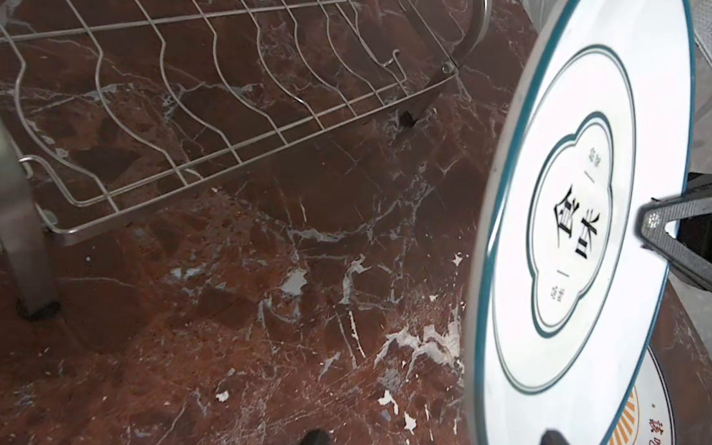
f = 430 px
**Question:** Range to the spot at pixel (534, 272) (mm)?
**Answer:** 145 millimeters

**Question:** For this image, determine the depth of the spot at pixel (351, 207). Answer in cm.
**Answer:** 36.5 centimeters

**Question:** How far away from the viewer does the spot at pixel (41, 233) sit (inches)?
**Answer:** 7.3 inches

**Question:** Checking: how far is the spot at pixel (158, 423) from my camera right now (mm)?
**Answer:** 254 millimeters

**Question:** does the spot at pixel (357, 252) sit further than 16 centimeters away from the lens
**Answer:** yes

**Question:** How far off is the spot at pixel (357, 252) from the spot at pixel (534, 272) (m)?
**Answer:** 0.215 meters

